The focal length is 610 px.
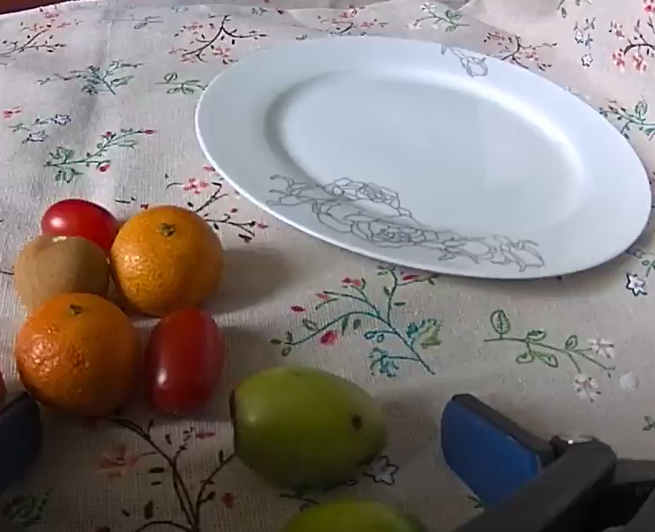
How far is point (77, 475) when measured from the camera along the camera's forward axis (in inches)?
5.25

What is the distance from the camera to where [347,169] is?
0.247 m

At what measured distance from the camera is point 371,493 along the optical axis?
141 mm

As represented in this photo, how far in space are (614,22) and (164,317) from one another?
320mm

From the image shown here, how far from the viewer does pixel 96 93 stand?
0.956 ft

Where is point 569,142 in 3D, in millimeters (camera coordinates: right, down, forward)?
(120, -59, 281)

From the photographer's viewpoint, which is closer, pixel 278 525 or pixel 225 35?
pixel 278 525

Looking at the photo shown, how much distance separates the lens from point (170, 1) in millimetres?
379

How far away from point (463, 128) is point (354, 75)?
0.069 m

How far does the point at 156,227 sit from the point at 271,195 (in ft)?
0.171

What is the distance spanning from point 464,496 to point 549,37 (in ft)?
1.141

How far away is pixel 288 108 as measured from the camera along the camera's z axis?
279mm

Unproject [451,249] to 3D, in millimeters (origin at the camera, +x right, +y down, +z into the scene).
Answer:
(41, -5, 200)

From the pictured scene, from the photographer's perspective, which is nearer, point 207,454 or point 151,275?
point 207,454

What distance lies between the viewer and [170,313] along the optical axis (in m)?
0.171

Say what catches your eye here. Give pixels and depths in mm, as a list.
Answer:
- green fruit (304, 426): 130 mm
- white plate (249, 131): 252 mm

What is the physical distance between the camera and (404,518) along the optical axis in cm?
11.2

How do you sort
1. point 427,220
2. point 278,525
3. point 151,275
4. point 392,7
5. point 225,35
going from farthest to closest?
point 392,7, point 225,35, point 427,220, point 151,275, point 278,525
